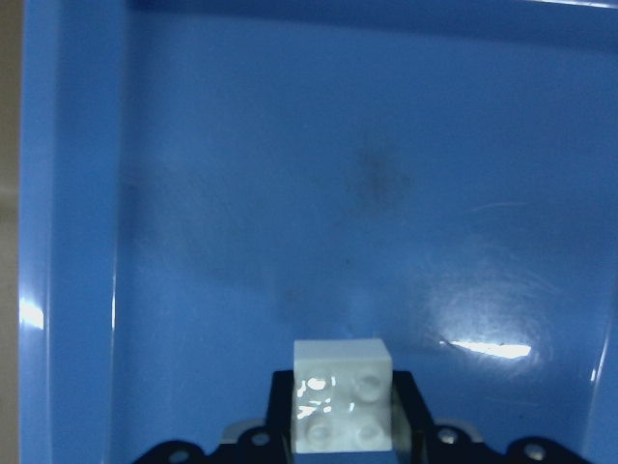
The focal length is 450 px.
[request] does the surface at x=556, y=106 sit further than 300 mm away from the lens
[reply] no
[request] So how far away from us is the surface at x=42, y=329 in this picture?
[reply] About 178 mm.
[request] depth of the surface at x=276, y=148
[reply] 186 mm.
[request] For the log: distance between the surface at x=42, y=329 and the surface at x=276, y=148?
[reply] They're about 119 mm apart.
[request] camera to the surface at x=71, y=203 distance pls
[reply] 185 mm from the camera.
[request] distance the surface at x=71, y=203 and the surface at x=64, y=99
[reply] I get 41 mm.
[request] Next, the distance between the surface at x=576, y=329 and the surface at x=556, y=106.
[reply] Close to 91 mm.
